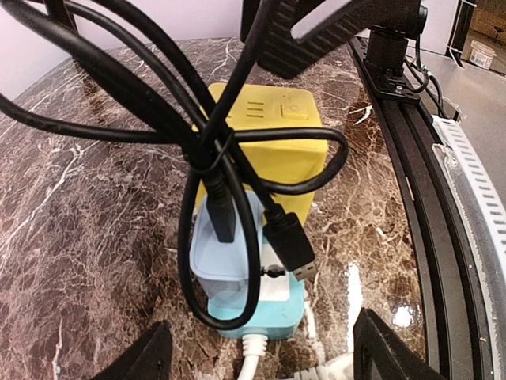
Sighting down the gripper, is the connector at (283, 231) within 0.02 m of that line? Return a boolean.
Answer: False
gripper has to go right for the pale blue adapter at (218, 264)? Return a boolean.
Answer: False
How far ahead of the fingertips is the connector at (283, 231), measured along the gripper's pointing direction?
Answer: Roughly 2.4 cm
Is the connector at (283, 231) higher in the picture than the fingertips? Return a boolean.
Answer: True
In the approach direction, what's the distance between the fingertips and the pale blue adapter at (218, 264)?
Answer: Roughly 1.9 cm
